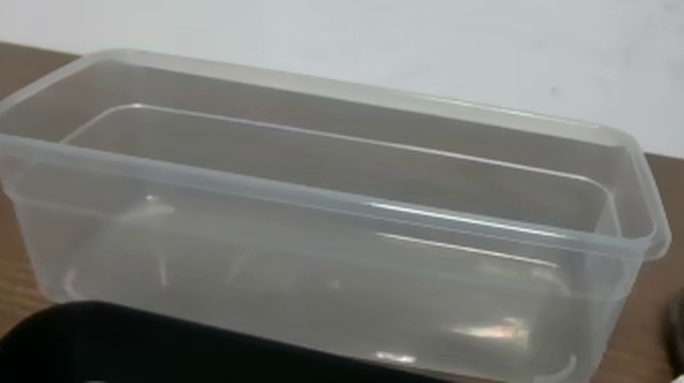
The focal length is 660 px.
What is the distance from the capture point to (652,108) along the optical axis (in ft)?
1.812

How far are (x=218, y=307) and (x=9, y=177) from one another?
4.49 inches

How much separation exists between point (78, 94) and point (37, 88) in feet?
0.097

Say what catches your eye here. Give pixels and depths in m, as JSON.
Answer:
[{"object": "tub", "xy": [313, 211], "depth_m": 0.310}]

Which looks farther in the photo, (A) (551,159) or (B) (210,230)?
(A) (551,159)

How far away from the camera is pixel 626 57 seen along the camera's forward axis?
1.768 feet

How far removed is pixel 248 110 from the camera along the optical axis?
425mm

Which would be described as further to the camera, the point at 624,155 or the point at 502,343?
the point at 624,155

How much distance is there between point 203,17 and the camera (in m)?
0.617

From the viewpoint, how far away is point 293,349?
28.2 centimetres

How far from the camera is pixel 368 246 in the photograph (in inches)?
12.45

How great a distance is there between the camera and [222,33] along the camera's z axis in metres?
0.620

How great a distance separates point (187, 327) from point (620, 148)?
0.241 metres

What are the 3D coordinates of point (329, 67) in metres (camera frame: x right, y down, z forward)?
(-0.008, -0.111, 0.609)

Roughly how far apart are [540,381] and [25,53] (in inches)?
22.57

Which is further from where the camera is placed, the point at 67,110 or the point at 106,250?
the point at 67,110

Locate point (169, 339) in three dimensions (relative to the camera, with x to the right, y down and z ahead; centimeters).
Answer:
(-7.3, 6.4, 29.5)

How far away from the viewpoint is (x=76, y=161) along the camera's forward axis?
12.33 inches
